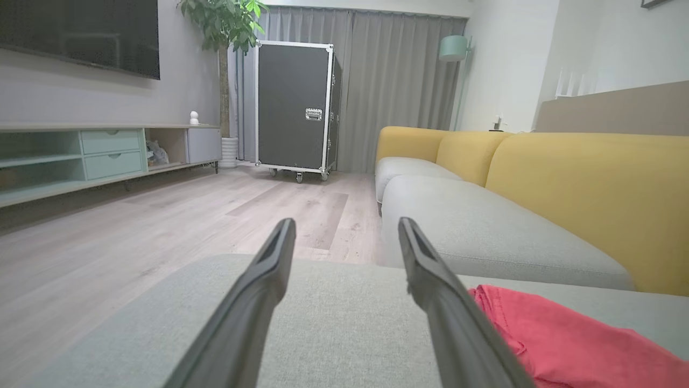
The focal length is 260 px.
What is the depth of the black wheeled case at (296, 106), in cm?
235.8
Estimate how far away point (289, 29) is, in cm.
334.6
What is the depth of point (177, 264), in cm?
106.4
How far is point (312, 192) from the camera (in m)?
2.390
